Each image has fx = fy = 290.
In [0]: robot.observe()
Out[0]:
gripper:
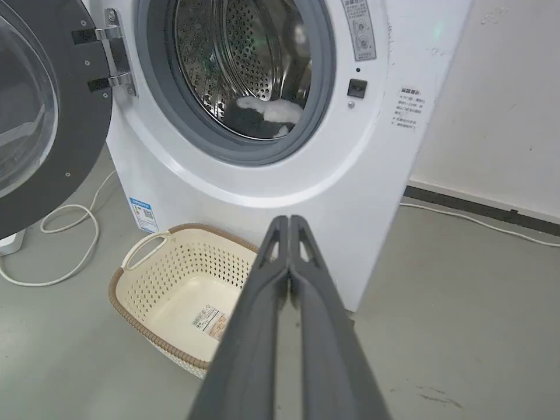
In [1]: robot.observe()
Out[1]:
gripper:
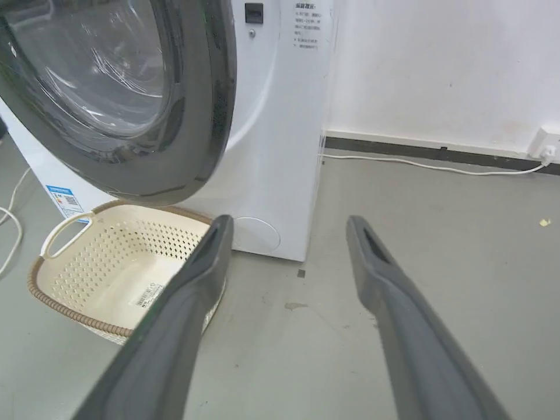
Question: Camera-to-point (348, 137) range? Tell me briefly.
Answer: 978 mm.

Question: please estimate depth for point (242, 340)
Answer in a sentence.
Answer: That's 532 mm.

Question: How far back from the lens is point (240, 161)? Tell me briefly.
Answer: Around 473 mm.

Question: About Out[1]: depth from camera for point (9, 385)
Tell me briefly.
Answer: Looks like 463 mm.

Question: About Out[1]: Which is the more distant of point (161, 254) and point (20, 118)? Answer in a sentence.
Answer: My answer is point (161, 254).

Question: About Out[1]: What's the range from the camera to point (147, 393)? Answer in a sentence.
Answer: It's about 53 mm away.

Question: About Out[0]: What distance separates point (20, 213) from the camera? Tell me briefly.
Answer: Depth: 457 mm.

